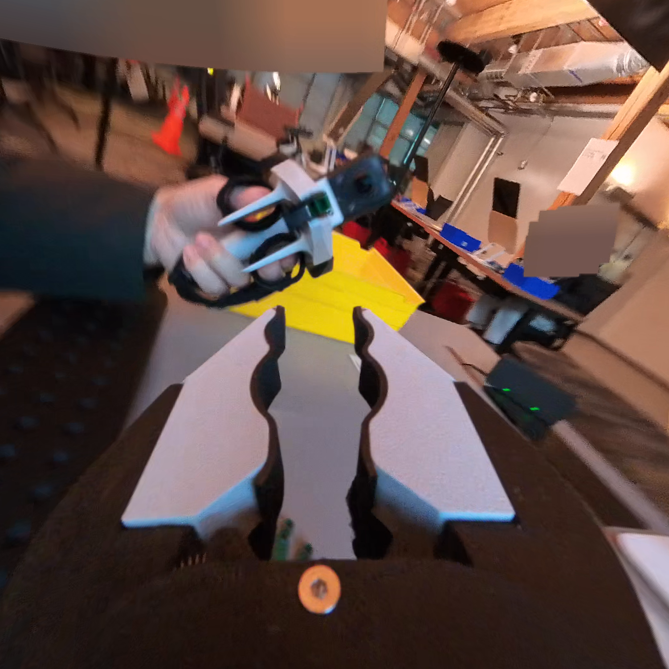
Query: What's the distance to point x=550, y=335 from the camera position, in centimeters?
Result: roughly 279.1 cm
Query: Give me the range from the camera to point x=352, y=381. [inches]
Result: roughly 17.7 in
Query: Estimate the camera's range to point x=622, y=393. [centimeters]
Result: roughly 437.0 cm
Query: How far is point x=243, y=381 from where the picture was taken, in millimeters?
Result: roughly 94 mm
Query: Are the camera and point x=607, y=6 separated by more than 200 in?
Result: no
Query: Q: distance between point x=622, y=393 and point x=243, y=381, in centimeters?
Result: roughly 554.0 cm
